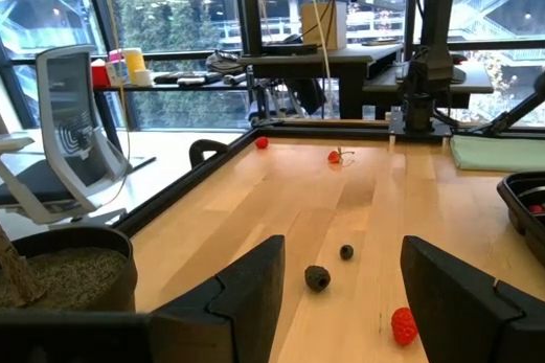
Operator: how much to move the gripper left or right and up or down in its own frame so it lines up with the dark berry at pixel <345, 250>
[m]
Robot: right by 0.025 metres; down by 0.142 metres
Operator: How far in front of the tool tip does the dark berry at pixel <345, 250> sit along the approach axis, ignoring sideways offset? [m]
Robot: 0.249 metres
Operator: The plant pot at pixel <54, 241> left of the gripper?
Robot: yes
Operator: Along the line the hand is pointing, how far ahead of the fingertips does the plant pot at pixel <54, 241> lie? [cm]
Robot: 13.6 centimetres
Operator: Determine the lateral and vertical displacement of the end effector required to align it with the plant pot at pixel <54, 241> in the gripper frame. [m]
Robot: left by 0.214 metres; down by 0.071 metres
